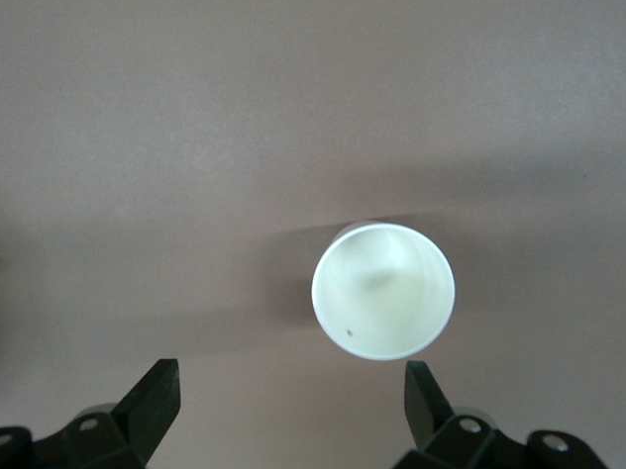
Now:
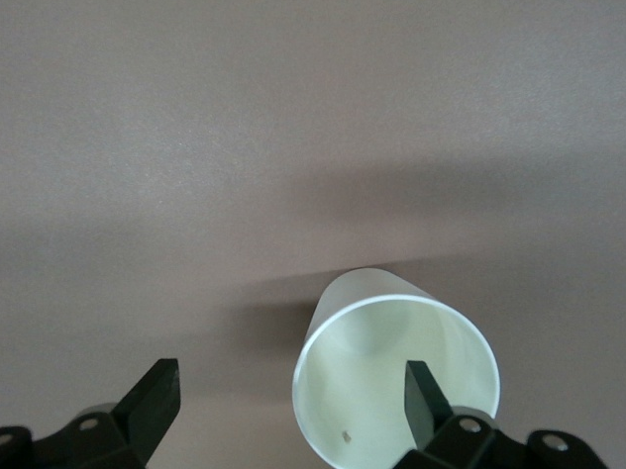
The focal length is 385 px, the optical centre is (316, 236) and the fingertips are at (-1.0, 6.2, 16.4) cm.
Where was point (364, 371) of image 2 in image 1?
[363, 300]
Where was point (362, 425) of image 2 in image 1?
[361, 328]
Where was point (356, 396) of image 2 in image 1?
[356, 314]
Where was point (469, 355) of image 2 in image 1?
[437, 276]
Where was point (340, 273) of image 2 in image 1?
[347, 224]
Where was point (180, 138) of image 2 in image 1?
[225, 122]
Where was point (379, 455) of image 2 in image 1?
[372, 344]
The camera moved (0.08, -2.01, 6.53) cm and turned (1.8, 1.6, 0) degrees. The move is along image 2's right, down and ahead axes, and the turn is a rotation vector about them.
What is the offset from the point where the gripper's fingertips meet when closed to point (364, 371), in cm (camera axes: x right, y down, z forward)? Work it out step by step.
Same point in image 1: (363, 300)
Lens distortion: small
Corrected for the turn = (363, 300) rotated by (-1.8, -1.6, 0) degrees = (352, 312)
Parallax in y = 312 - 371 = -59 px
Pixels from centre = 312 - 236 = 76 px
Depth = (focal length · move down - pixels from centre · move ahead) / parallax = (385 · (-2.01) - 76 · 6.53) / (-59) = (-773.85 - 496.28) / (-59) = -1270.13 / (-59) = 21.5 cm
Right of the camera = (x - centre x) · depth / focal length = (364 - 316) · 21.5 / 385 = 2.7 cm
Down from the camera = (y - centre y) · depth / focal length = (371 - 236) · 21.5 / 385 = 7.5 cm
From the fingertips = (right, down, depth) - fingertips = (2.7, 7.5, 21.5) - (-1.0, 6.2, 16.4) = (3.7, 1.3, 5.1) cm
If I closed now, would that point be between the fingertips? no
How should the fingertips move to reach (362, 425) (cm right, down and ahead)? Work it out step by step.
Same point in image 1: (361, 328)
Lens distortion: small
Corrected for the turn = (361, 328) rotated by (-1.8, -1.6, 0) degrees = (350, 341)
Parallax in y = 341 - 425 = -84 px
Pixels from centre = 341 - 236 = 105 px
Depth = (focal length · move down - pixels from centre · move ahead) / parallax = (385 · (-2.01) - 105 · 6.53) / (-84) = (-773.85 - 685.65) / (-84) = -1459.5 / (-84) = 17.4 cm
Right of the camera = (x - centre x) · depth / focal length = (362 - 316) · 17.4 / 385 = 2.1 cm
Down from the camera = (y - centre y) · depth / focal length = (425 - 236) · 17.4 / 385 = 8.5 cm
From the fingertips = (right, down, depth) - fingertips = (2.1, 8.5, 17.4) - (-1.0, 6.2, 16.4) = (3.1, 2.3, 1.0) cm
If I closed now, would that point be between the fingertips? no
